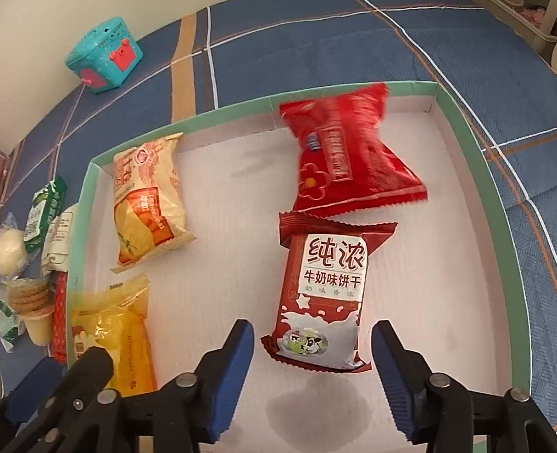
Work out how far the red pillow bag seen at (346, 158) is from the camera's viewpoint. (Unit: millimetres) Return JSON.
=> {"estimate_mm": 148}
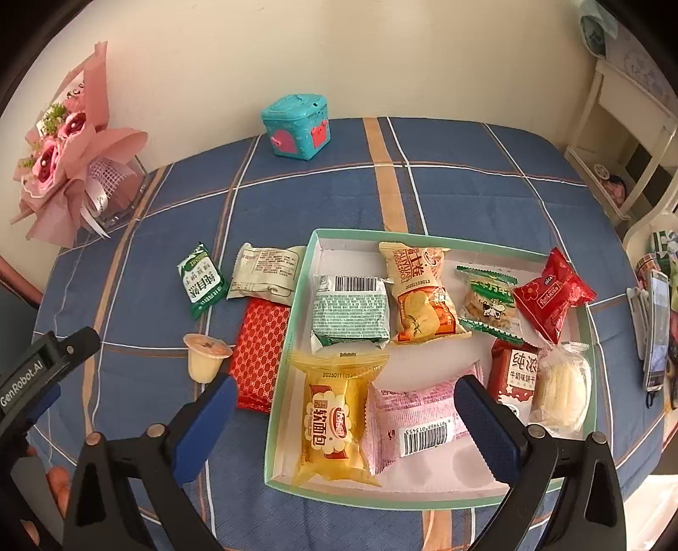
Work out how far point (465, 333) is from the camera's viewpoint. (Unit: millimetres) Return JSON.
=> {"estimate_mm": 184}
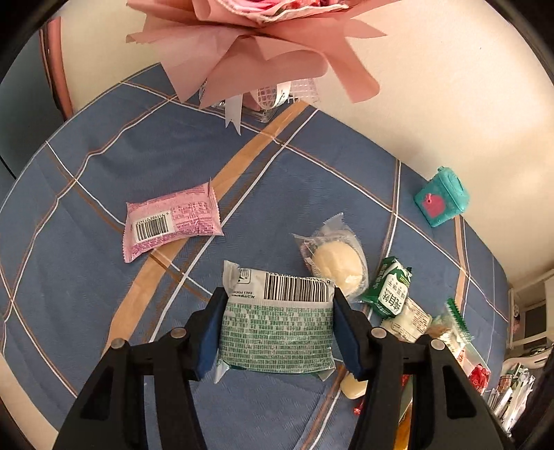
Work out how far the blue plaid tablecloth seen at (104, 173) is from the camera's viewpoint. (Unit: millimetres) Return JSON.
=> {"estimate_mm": 203}
